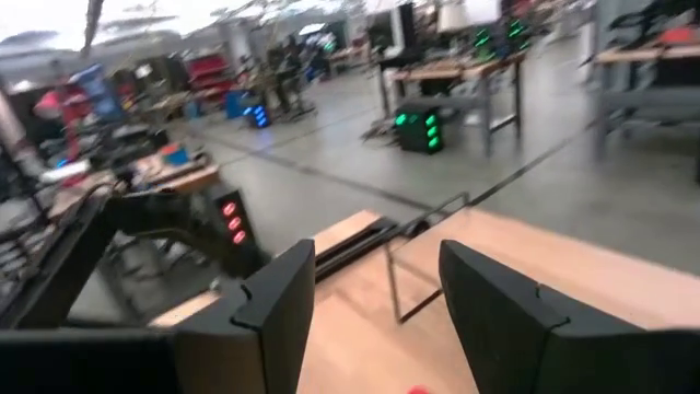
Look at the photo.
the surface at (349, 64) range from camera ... 229 inches
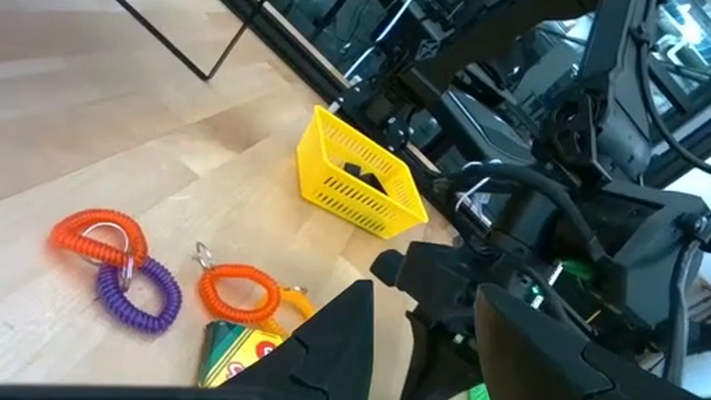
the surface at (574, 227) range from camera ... 11 inches
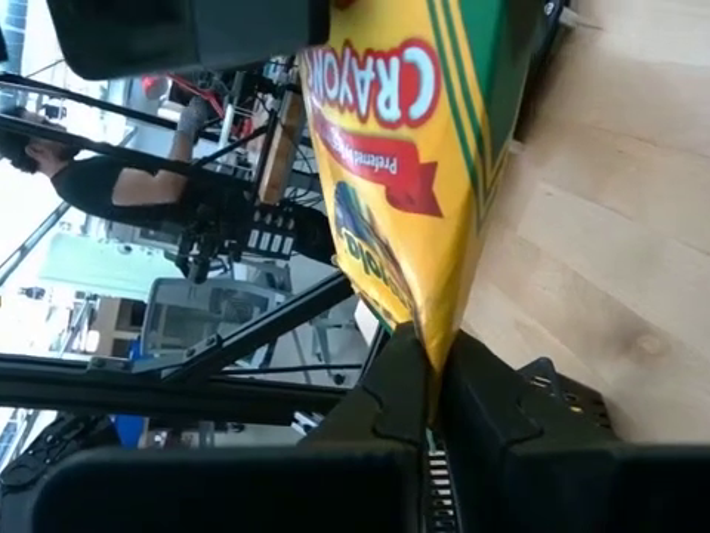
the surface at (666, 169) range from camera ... 11 inches
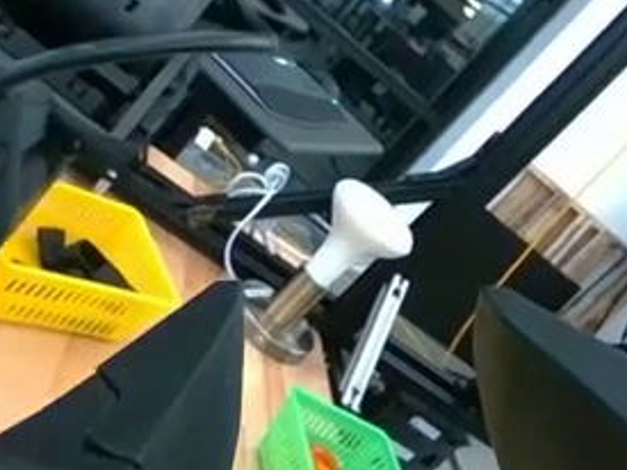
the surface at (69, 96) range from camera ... 10 inches
